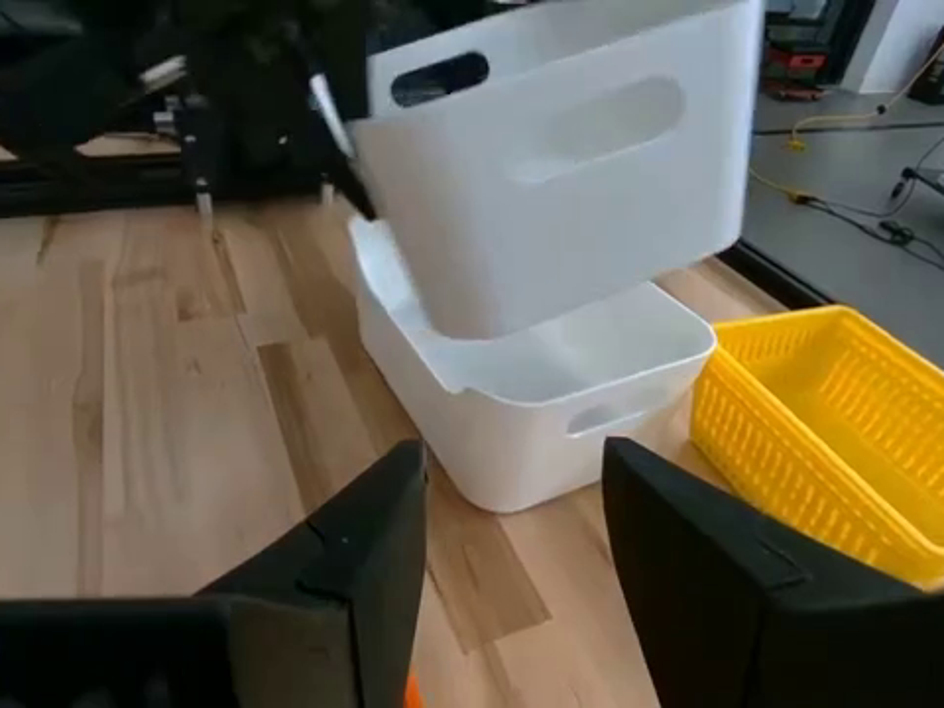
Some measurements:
### How far do I need to slide sideways to line up with the yellow basket at pixel 864,449? I need it in metres. Digits only. Positive means right.
0.226

### Right or left: which way to slide the gripper toward the white basket at pixel 571,400?
right

### Would the yellow basket at pixel 864,449 remain out ahead of the end effector after it moves 0.1 m forward?
Yes

### Along the line the hand is pointing, how far ahead of the fingertips does the white basket at pixel 571,400 lie? I need it in metres. Digits only.
0.159

